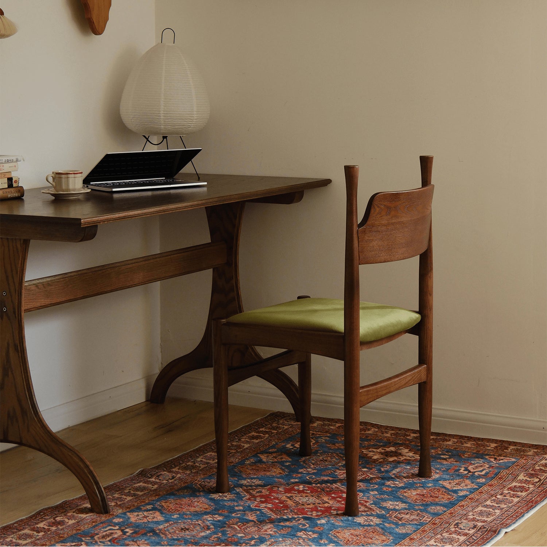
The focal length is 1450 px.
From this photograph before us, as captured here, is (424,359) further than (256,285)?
No

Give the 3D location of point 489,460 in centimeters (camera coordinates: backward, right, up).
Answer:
(-465, 69, -60)

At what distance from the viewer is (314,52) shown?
533 centimetres

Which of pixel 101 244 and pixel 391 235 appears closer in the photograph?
pixel 391 235

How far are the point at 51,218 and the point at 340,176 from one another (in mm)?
1943

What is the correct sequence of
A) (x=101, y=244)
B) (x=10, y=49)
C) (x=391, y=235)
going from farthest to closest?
(x=101, y=244), (x=10, y=49), (x=391, y=235)

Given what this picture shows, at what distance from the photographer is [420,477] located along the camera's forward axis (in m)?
4.37

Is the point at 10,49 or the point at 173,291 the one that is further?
the point at 173,291

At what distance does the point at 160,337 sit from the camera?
615 centimetres

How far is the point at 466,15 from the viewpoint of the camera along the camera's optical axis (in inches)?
191

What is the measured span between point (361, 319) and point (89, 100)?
5.90 feet

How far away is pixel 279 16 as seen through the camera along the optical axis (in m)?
5.42

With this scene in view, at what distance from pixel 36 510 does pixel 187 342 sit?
6.96ft

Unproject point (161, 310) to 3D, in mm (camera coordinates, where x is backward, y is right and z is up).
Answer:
(-6147, -475, -158)

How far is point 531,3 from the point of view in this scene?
4655 millimetres

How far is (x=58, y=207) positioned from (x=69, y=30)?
1343 mm

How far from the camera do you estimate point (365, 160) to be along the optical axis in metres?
5.25

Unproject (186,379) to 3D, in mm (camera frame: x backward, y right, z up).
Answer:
(-6051, -361, -444)

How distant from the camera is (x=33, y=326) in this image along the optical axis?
4.98m

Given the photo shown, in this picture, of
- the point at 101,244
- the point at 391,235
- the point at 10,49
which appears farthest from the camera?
the point at 101,244

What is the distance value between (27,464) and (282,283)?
1.45 meters

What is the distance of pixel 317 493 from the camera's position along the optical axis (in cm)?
413

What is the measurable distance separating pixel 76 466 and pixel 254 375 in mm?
686
